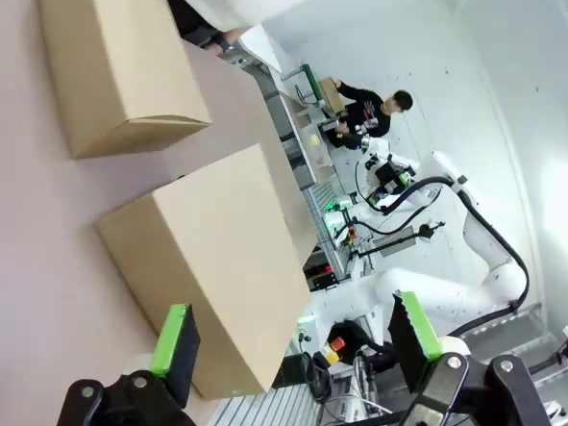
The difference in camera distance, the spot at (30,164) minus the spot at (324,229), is -1734 millimetres.
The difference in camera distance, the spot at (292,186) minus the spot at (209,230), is 721 millimetres.
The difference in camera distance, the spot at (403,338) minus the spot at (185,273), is -194 millimetres.
